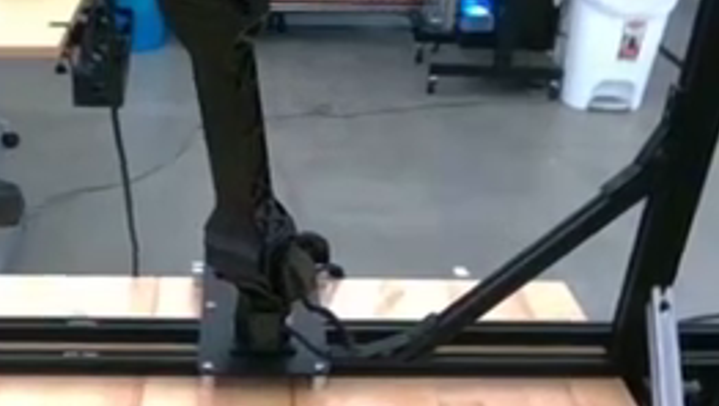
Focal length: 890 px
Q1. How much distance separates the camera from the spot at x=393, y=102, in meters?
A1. The camera is 4.179 meters from the spot at x=393, y=102.

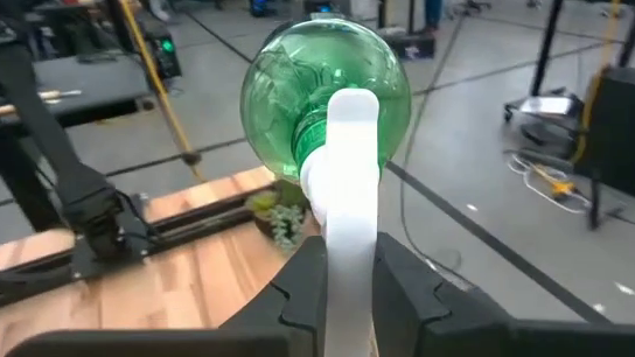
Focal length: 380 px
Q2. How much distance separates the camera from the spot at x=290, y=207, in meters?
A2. The camera is 0.636 meters from the spot at x=290, y=207.

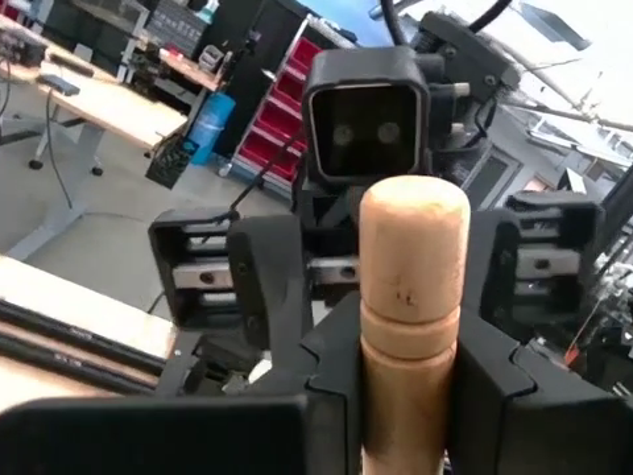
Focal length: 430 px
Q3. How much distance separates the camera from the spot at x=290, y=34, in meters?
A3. The camera is 4.355 meters from the spot at x=290, y=34.

